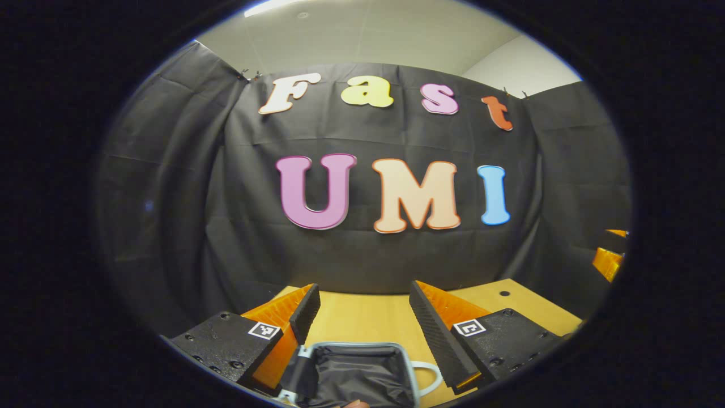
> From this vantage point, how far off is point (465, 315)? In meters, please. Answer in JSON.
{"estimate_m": 0.074}
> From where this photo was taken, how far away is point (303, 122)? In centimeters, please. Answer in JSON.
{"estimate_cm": 63.5}
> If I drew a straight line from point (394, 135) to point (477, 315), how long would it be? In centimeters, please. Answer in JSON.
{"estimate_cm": 68.0}
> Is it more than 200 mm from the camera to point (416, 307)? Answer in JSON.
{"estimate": false}
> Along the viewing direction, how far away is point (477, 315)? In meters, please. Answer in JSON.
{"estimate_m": 0.070}
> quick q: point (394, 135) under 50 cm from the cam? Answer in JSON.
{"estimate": false}
